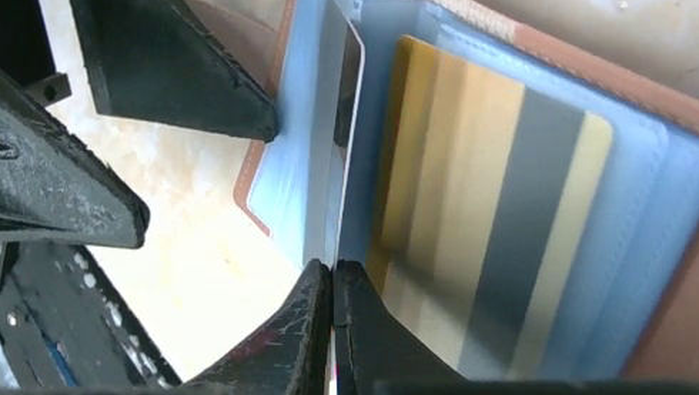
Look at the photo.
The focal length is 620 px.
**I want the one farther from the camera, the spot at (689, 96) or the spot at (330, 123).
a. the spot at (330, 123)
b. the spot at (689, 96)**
a. the spot at (330, 123)

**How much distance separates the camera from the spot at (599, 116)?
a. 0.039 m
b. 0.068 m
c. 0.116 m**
c. 0.116 m

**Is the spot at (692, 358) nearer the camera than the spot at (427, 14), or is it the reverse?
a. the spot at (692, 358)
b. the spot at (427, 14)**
a. the spot at (692, 358)

